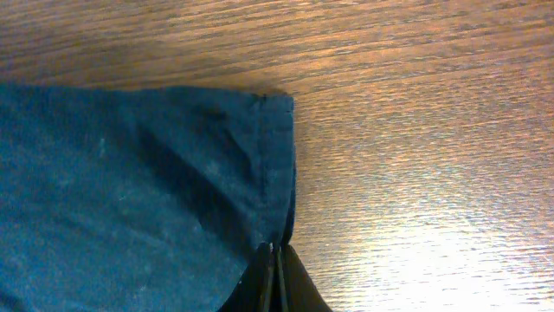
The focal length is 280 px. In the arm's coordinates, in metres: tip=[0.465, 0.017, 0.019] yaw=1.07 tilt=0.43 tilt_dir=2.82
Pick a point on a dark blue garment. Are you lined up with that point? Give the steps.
Dark blue garment: pixel (147, 173)
Where the gripper would land: (279, 236)
Gap right in the picture ≈ -0.060 m
Gap up in the picture ≈ 0.026 m
Picture right, in the arm's axes = (cos(yaw), sin(yaw)) = (cos(1.07), sin(1.07)) = (0.480, 0.877)
Picture up, in the arm's axes = (-sin(yaw), cos(yaw)) = (-0.877, 0.480)
Move = gap right · picture right + gap up · picture up = -0.060 · (0.480, 0.877) + 0.026 · (-0.877, 0.480) = (-0.052, -0.040) m
Target = tip + move = (0.465, 0.017) + (-0.052, -0.040) = (0.413, -0.023) m
Distance to move = √((-0.052)² + (-0.040)²) = 0.066 m
Lined up (within 0.02 m)? 0.066 ≥ 0.02, so no
